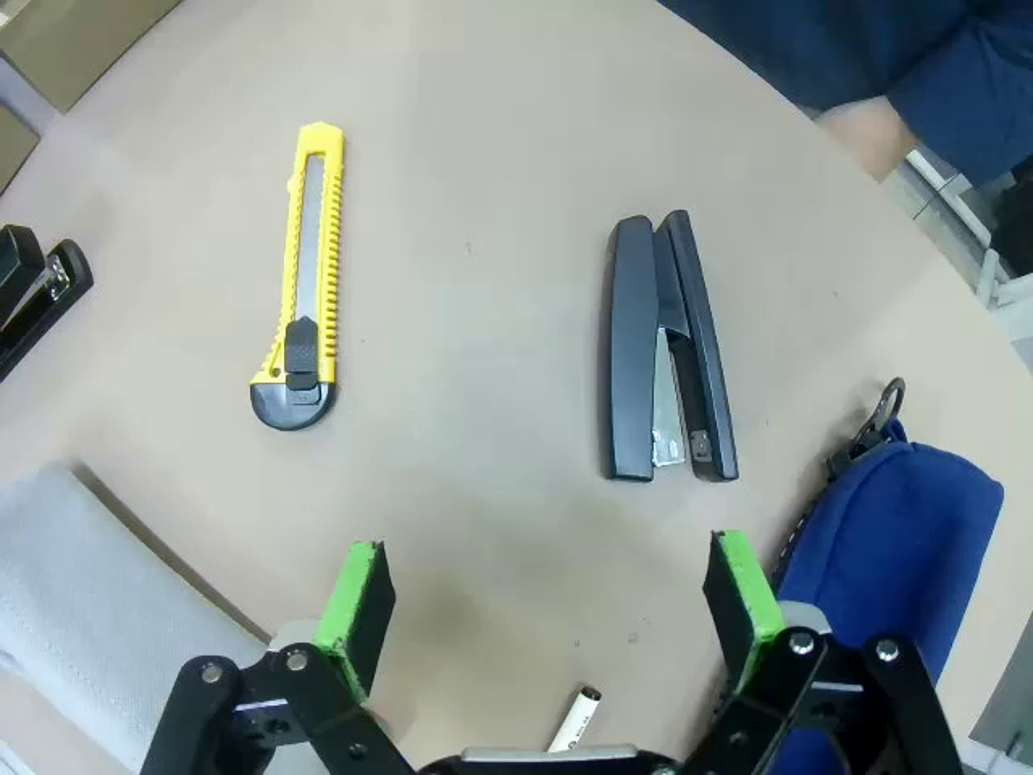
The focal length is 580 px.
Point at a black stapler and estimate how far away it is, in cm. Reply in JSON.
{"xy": [669, 418], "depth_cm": 24.0}
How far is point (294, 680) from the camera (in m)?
0.087
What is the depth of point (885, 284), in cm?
28.8
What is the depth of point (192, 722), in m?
0.073
